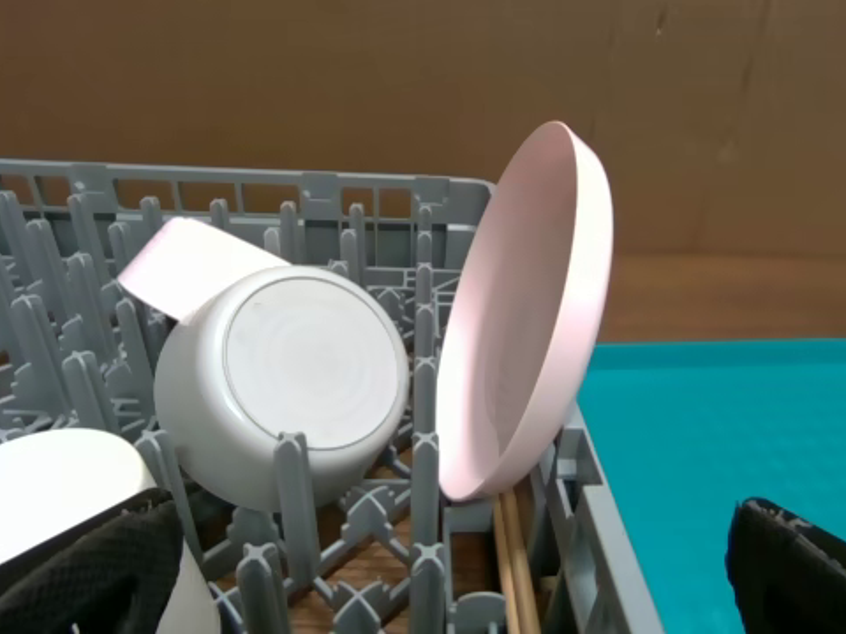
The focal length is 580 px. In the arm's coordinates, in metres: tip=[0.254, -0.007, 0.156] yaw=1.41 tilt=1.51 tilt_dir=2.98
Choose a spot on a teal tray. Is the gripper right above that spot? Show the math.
Teal tray: at (818, 425)
Spot straight below the gripper: below the picture
Offset right in the picture ≈ 0.256 m
Offset up in the picture ≈ 0.236 m
Picture right, in the arm's axes = (cos(yaw), sin(yaw)) = (cos(1.41), sin(1.41)) = (0.160, 0.987)
Picture up, in the arm's axes = (-sin(yaw), cos(yaw)) = (-0.987, 0.160)
Move = offset right · picture right + offset up · picture up = 0.256 · (0.160, 0.987) + 0.236 · (-0.987, 0.160) = (-0.192, 0.290) m
New position = tip + move = (0.254, -0.007) + (-0.192, 0.290) = (0.062, 0.283) m
Length of the move = √((-0.192)² + 0.290²) = 0.348 m
Lined up (within 0.02 m)? 0.348 ≥ 0.02, so no
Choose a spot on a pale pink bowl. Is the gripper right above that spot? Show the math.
Pale pink bowl: at (524, 319)
Spot straight below the gripper: below the picture
Offset right in the picture ≈ 0.039 m
Offset up in the picture ≈ 0.193 m
Picture right, in the arm's axes = (cos(yaw), sin(yaw)) = (cos(1.41), sin(1.41)) = (0.160, 0.987)
Picture up, in the arm's axes = (-sin(yaw), cos(yaw)) = (-0.987, 0.160)
Move = offset right · picture right + offset up · picture up = 0.039 · (0.160, 0.987) + 0.193 · (-0.987, 0.160) = (-0.184, 0.069) m
New position = tip + move = (0.254, -0.007) + (-0.184, 0.069) = (0.070, 0.062) m
Length of the move = √((-0.184)² + 0.069²) = 0.197 m
Lined up (within 0.02 m)? 0.197 ≥ 0.02, so no
